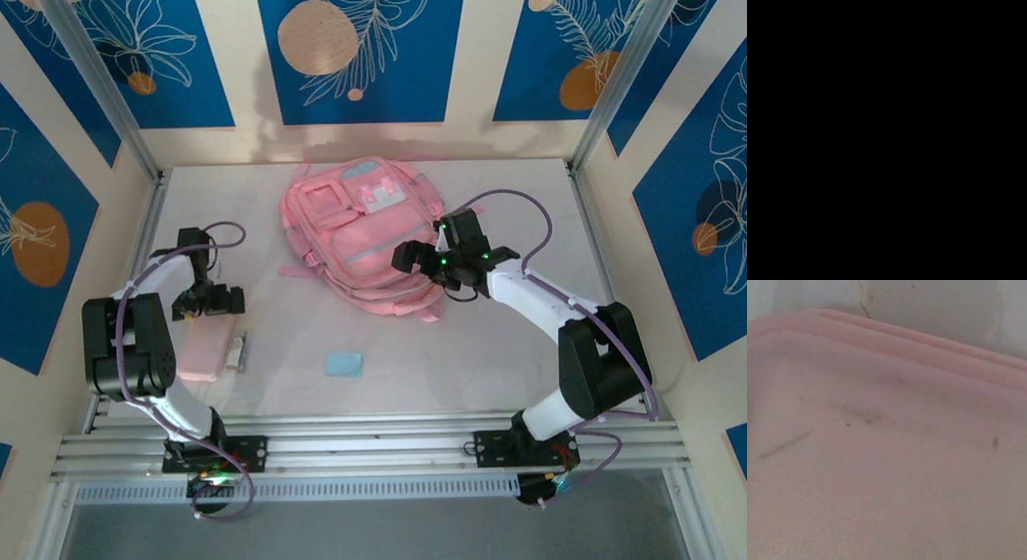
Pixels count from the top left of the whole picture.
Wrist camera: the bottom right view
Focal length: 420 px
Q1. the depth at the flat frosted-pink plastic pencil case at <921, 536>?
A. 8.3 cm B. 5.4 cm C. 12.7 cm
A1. A

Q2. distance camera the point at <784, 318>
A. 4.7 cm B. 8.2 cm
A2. B

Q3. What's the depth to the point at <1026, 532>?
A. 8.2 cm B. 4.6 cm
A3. A

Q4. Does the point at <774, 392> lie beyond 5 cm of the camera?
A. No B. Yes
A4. B

